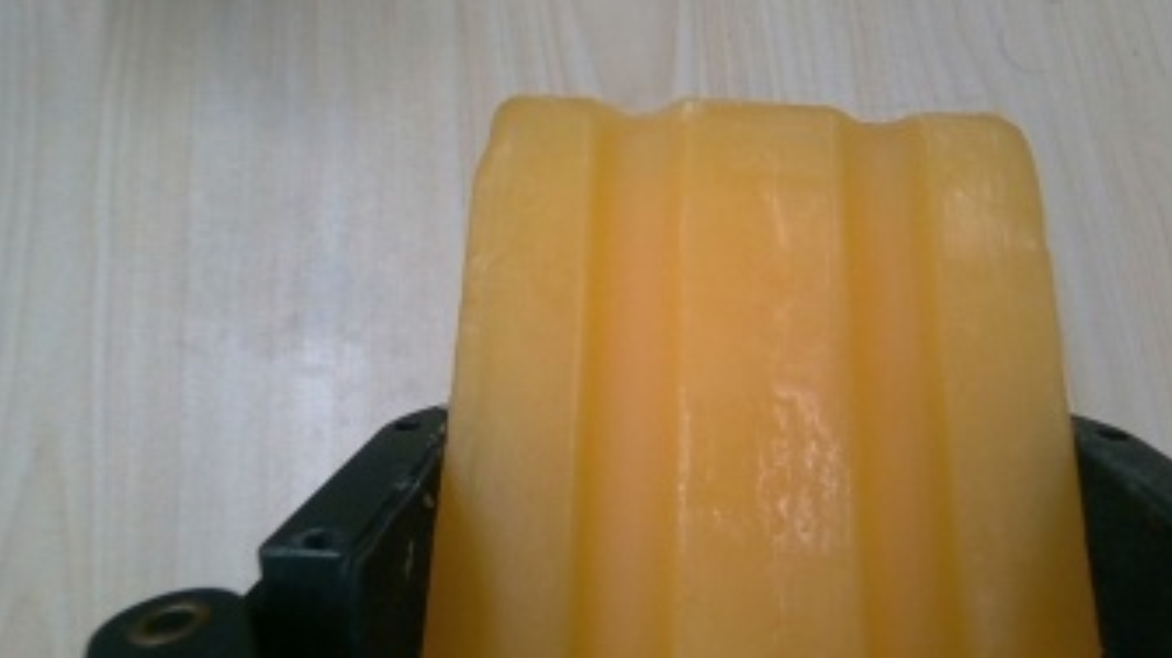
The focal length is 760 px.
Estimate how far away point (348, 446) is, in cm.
22.0
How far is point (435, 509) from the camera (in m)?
0.078
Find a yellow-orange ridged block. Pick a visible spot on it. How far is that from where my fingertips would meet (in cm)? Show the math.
Where the fingertips would meet: pixel (730, 435), depth ≈ 11.2 cm
Yellow-orange ridged block: pixel (760, 610), depth ≈ 7.3 cm
Forward = object depth − fingertip depth = 7.3 − 11.2 = -3.9 cm
Right of the fingertips ≈ 0.0 cm
Down from the fingertips ≈ 1.5 cm
Straight-line distance = √(forward² + right² + down²) = √((-3.9)² + 0.0² + 1.5²) = 4.2 cm
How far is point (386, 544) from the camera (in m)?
0.068
